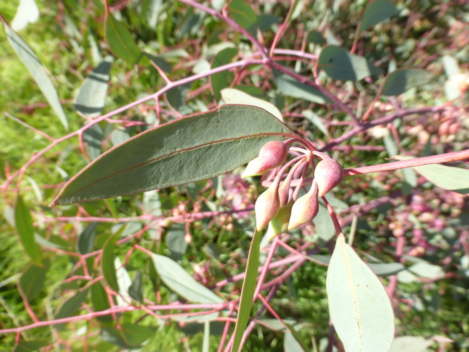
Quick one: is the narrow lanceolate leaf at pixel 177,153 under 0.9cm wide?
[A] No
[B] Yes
A
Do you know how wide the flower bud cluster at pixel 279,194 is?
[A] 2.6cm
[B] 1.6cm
A
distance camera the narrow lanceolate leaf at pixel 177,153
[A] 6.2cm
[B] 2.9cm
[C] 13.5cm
C
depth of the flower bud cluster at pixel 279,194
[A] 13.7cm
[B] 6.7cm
A
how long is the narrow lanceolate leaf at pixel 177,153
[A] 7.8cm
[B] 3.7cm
A
